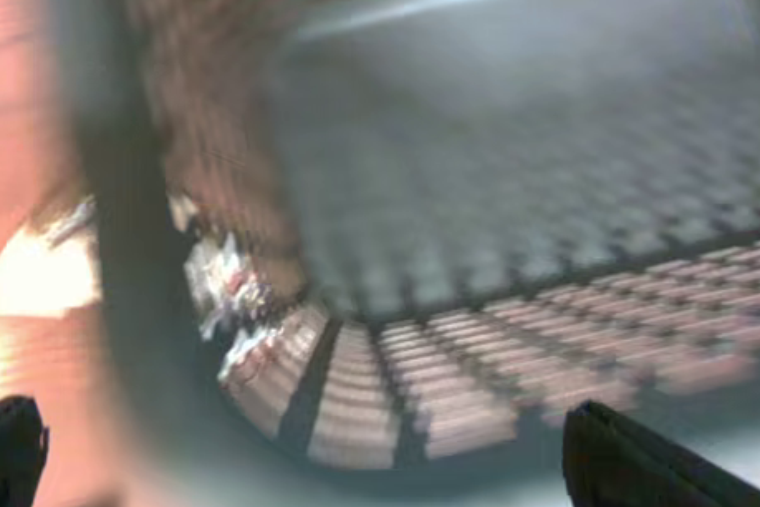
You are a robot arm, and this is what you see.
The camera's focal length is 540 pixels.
Centering the tool tip on the blurred container at pixel (x=547, y=154) calls for a sideways translation of 17.0 centimetres right.
The blurred container at pixel (x=547, y=154) is at a depth of 37.2 centimetres.
